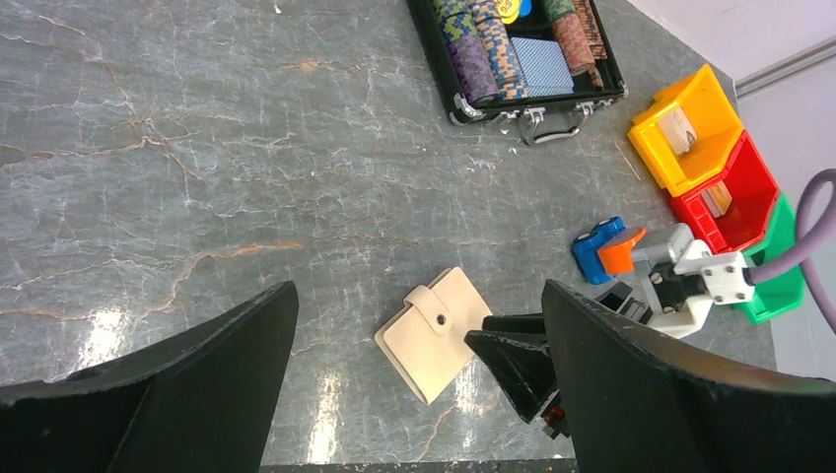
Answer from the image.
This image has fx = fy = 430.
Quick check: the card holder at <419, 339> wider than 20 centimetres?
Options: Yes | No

No

